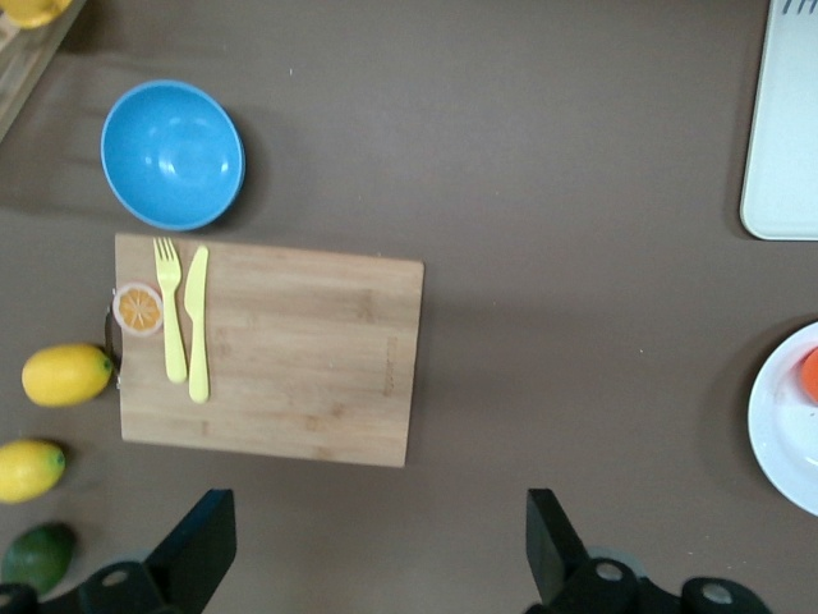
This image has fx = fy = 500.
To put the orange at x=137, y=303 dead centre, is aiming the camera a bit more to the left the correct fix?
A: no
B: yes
B
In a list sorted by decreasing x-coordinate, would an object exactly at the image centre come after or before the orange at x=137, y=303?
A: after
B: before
B
